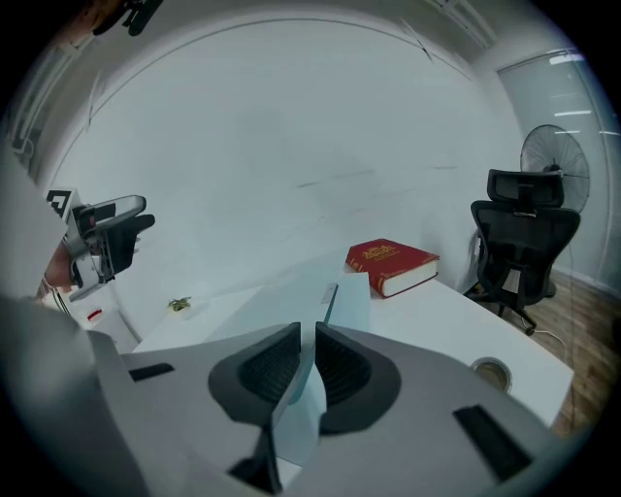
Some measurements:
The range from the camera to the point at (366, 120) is 470 millimeters.
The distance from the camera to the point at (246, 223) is 498 millimeters.
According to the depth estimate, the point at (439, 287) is 252 millimeters from the camera.
